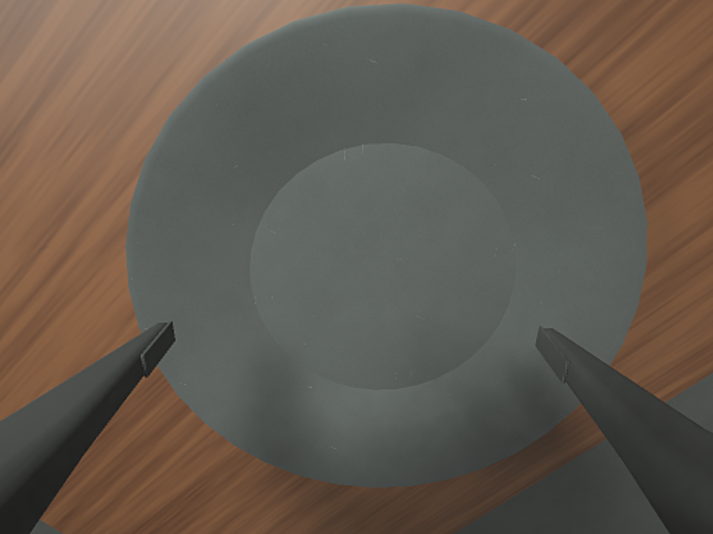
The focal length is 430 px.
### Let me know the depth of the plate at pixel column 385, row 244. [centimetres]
17.4 centimetres

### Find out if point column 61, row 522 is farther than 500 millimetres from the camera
no

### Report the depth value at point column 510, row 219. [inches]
6.7 inches

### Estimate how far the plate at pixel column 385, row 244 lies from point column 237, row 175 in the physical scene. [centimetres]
6.3 centimetres

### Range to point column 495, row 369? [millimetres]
190 millimetres

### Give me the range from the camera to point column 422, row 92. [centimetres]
14.6 centimetres

